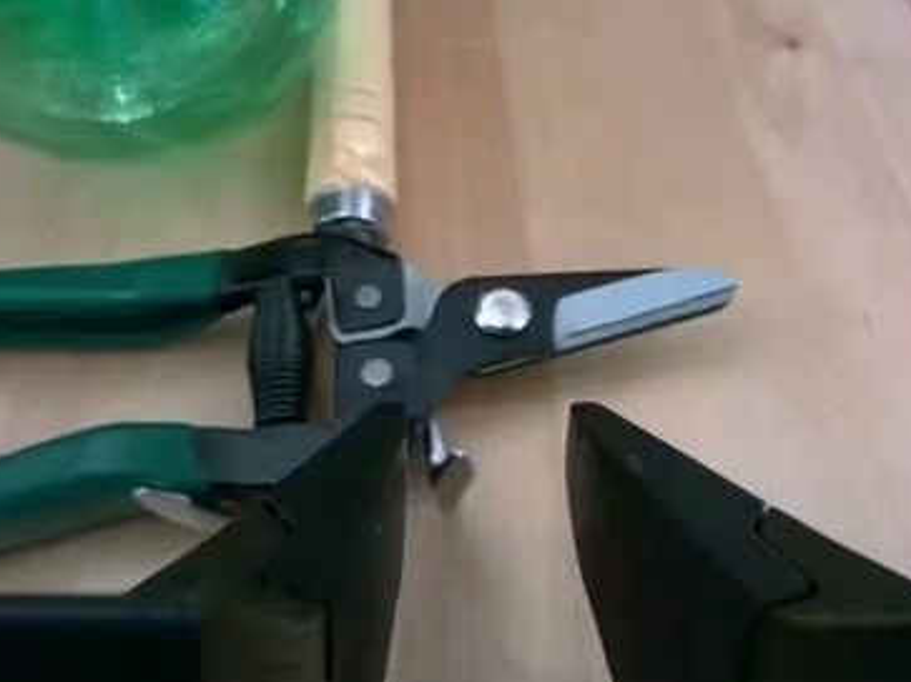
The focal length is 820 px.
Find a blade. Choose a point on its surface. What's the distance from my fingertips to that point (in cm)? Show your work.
Where the fingertips would meet: at (484, 438), depth: about 11.0 cm
Blade: at (671, 297), depth: about 13.3 cm
Forward = object depth - fingertip depth = 13.3 - 11.0 = 2.3 cm
Right of the fingertips: about 3.3 cm
Down from the fingertips: about -1.9 cm
Straight-line distance = sqrt(forward^2 + right^2 + down^2) = sqrt(2.3^2 + 3.3^2 + (-1.9)^2) = 4.4 cm
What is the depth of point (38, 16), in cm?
14.3
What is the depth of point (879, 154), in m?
0.16
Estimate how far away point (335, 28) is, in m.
0.17
